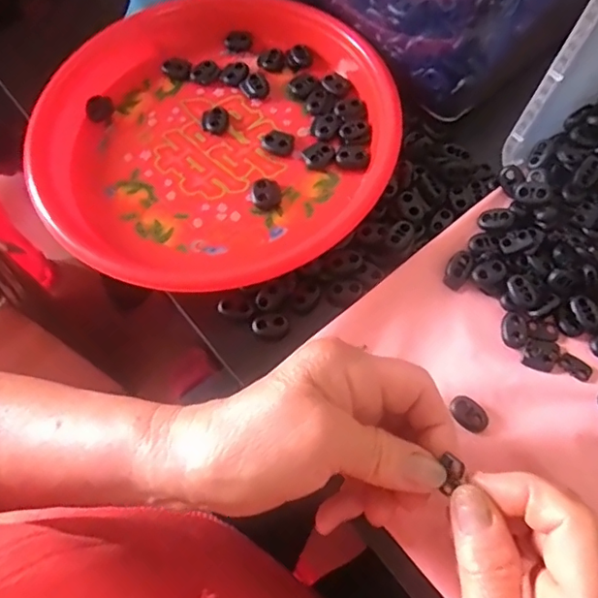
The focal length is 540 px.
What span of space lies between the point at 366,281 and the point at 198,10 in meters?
0.24

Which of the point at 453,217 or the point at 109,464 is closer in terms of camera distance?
the point at 109,464

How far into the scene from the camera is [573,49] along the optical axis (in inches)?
10.97

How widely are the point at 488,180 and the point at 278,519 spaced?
1.244 feet

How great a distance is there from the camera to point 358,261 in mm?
328

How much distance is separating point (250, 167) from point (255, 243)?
0.189ft

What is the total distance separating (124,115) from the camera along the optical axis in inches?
15.07

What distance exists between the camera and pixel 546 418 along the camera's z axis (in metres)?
0.30

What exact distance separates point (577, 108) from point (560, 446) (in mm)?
203

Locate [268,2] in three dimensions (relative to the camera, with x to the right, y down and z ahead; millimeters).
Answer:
(-22, -216, 391)

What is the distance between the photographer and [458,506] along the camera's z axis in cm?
22.8

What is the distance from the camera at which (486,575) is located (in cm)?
21.1

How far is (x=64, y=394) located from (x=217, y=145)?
0.618 ft

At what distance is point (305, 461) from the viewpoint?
22.2cm

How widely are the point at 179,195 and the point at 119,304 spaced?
0.70 meters

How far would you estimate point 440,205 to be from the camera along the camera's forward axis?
1.127 feet

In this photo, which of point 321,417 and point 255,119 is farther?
point 255,119

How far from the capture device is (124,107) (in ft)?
1.26

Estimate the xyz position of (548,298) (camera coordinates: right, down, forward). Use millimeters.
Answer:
(146, -1, 317)

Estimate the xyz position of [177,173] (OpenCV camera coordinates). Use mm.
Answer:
(-81, -84, 363)

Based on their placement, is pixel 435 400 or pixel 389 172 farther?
pixel 389 172

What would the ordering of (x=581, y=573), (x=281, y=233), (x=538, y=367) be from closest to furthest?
1. (x=581, y=573)
2. (x=538, y=367)
3. (x=281, y=233)

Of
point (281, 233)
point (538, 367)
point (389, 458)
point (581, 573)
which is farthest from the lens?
point (281, 233)
